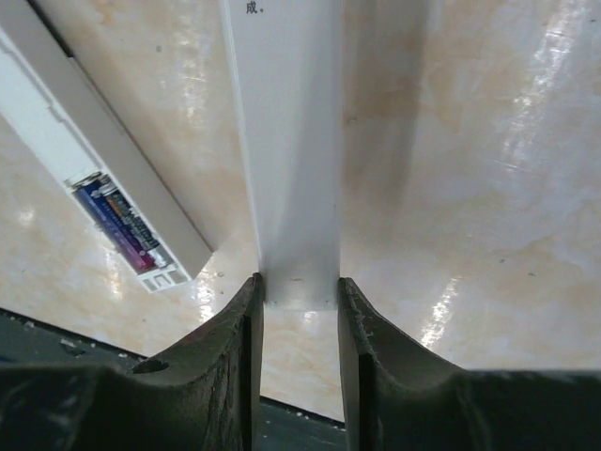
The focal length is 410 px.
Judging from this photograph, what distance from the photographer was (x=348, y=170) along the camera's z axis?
0.506 feet

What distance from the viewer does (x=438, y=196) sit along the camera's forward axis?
150 mm

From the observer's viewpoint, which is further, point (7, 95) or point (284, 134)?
point (7, 95)

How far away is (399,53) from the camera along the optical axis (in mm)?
127

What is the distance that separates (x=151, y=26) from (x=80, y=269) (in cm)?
15.1

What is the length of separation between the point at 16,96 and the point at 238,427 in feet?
0.475

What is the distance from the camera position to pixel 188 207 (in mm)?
187

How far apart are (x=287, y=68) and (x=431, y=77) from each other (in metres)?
0.052

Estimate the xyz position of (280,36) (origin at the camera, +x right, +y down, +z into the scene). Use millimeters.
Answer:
(-5, -46, 100)

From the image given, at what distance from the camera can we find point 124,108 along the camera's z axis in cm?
16.8

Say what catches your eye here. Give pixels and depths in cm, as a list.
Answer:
- flat white cover strip (291, 140): 11.6 cm
- remote (57, 113): 15.1 cm

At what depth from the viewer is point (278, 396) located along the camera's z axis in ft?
0.820

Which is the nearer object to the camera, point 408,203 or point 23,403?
point 23,403

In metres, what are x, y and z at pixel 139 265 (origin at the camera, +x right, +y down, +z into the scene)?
(-0.072, 0.018, 0.184)

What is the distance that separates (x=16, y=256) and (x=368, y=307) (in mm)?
235

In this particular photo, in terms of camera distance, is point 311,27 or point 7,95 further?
point 7,95

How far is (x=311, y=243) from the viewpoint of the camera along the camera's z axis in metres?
0.136

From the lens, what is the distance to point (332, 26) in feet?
0.324
